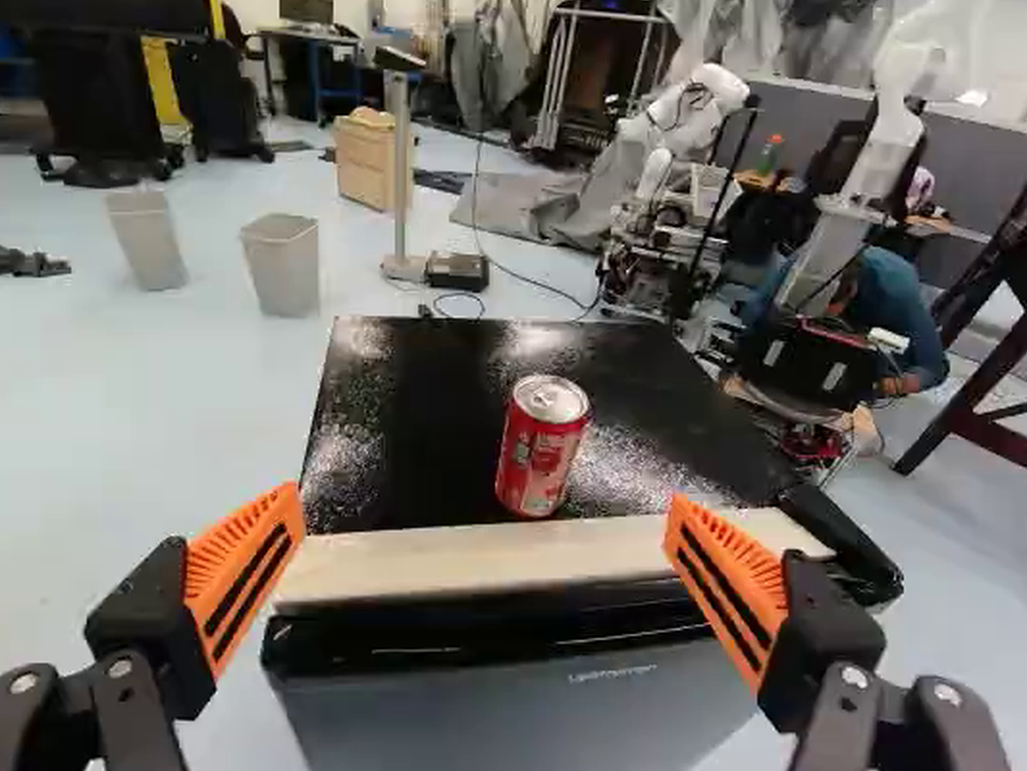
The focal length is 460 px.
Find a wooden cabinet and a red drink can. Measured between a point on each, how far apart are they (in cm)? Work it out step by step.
Wooden cabinet: pixel (368, 164), depth ~ 328.3 cm
Red drink can: pixel (542, 444), depth ~ 32.5 cm
Gap in the image plane ~ 193.1 cm
Depth gap = 328.3 - 32.5 = 295.8 cm
Straight-line distance = sqrt(gap in the image plane**2 + depth gap**2) = sqrt(193.1**2 + 295.8**2) = 353.2 cm
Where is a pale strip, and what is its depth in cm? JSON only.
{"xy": [474, 565], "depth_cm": 33.7}
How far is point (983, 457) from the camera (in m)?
1.846
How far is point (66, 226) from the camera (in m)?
2.569
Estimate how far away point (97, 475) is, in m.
1.281
